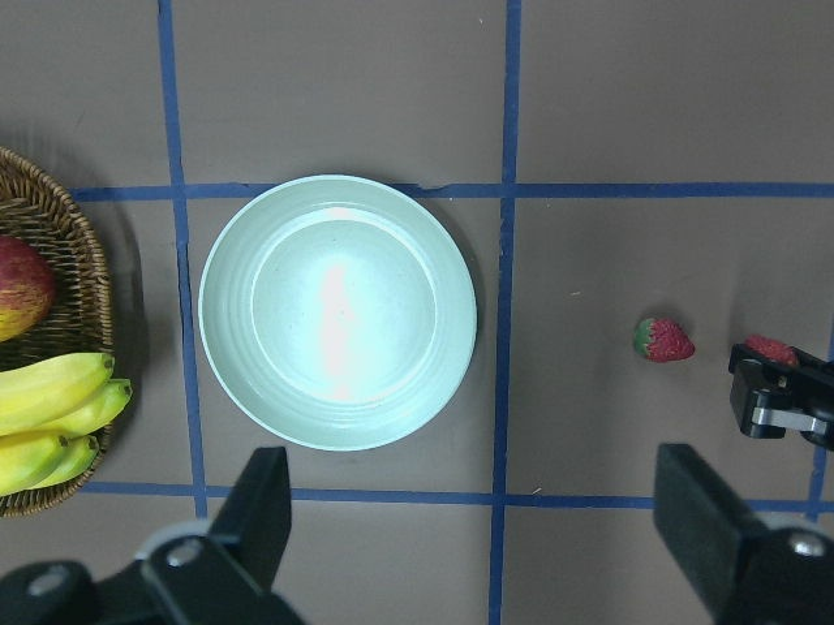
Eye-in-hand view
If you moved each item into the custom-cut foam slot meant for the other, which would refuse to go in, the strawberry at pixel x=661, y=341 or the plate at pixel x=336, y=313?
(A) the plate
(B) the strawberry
(A) the plate
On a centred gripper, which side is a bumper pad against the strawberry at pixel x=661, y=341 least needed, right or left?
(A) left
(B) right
(A) left
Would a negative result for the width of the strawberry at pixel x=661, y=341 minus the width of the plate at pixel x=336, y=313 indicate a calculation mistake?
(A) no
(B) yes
(A) no
